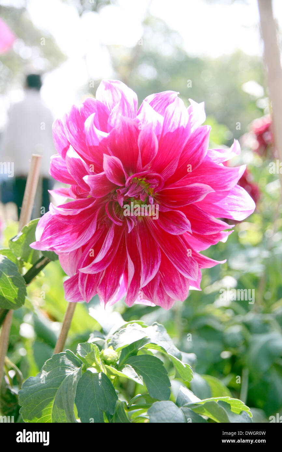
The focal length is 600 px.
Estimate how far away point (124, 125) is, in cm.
48.8
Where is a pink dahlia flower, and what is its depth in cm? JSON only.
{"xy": [138, 198], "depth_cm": 52.8}
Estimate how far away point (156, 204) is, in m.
0.521
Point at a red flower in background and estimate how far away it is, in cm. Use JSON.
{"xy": [262, 134], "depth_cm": 146.8}
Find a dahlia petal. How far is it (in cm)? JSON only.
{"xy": [172, 139], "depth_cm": 50.4}
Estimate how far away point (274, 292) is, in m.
1.407
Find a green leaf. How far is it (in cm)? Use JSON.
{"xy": [215, 406], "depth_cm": 53.0}
